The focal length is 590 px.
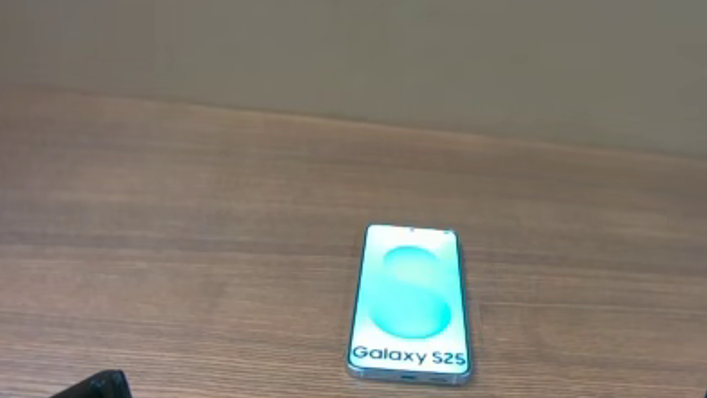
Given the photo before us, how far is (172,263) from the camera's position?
395 millimetres

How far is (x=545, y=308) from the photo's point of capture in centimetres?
37.6

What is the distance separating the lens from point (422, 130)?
0.611 metres

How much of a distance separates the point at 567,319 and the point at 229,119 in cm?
38.0

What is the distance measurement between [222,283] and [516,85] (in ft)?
1.206

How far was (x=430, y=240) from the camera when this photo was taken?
0.423 metres

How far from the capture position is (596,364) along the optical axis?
33.4 centimetres

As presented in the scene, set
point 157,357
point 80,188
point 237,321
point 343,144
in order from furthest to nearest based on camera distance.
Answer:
1. point 343,144
2. point 80,188
3. point 237,321
4. point 157,357

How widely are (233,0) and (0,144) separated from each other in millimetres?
232

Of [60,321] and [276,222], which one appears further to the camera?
[276,222]

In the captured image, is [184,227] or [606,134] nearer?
[184,227]

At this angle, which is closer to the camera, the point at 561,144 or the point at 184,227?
the point at 184,227

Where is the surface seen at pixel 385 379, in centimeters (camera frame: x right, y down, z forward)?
(1.8, 9.8, 31.9)

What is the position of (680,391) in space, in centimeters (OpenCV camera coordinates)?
(18.9, 11.2, 31.7)

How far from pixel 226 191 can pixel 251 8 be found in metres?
0.198

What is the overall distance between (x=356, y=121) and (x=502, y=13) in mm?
183

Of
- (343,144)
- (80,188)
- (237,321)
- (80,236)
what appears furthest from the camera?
(343,144)

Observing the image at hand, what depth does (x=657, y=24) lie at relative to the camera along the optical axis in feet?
1.794

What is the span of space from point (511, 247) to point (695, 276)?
0.143m

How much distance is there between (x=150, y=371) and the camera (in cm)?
31.6

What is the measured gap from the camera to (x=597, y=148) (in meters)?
0.606

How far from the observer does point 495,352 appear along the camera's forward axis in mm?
340

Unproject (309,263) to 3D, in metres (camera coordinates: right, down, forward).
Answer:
(-0.029, 0.044, 0.403)
